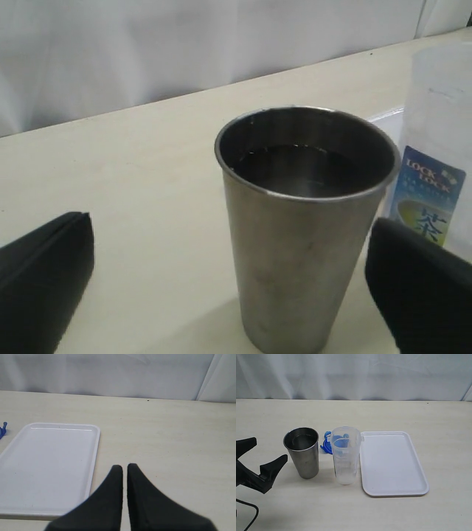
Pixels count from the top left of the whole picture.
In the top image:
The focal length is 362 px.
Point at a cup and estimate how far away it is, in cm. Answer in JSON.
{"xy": [306, 221], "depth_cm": 15.2}
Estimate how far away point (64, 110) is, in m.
0.520
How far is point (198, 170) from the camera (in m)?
0.412
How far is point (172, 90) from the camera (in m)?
0.586
